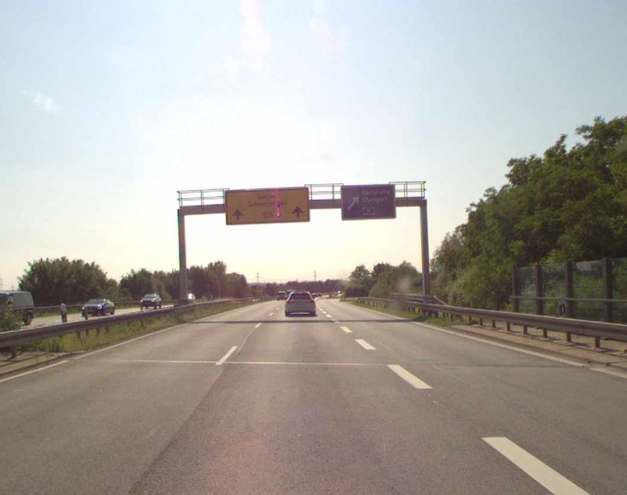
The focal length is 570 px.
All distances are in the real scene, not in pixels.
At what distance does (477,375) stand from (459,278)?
36.1 m

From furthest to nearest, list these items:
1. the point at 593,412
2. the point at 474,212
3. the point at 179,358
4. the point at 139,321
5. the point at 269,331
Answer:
the point at 474,212 > the point at 139,321 > the point at 269,331 > the point at 179,358 > the point at 593,412

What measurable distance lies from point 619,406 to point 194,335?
14.5 m

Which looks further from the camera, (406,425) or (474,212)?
(474,212)

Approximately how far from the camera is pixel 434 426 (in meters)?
6.21

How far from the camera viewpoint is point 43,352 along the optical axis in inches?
538

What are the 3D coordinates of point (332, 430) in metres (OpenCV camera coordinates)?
(0.18, 1.99, 6.14)

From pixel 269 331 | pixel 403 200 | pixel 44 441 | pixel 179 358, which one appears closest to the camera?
pixel 44 441

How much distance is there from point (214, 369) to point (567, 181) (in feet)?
101

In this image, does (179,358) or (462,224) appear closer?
(179,358)

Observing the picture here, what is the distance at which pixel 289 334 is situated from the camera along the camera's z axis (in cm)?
1942

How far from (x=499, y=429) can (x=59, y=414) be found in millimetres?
5271

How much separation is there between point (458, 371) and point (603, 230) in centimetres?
1890

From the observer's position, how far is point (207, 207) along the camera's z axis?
35798 millimetres

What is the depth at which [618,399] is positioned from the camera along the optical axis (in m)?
7.75

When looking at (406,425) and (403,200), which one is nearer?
(406,425)

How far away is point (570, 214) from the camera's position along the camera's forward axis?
91.4 ft

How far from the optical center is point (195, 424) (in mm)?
6386

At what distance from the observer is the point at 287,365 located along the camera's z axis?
11.5 meters

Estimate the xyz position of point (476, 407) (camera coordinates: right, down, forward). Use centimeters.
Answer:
(202, 200, 717)

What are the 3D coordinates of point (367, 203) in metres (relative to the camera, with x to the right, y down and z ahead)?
(3.18, -2.61, 35.87)

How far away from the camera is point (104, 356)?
536 inches

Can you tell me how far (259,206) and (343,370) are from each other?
25.7 m
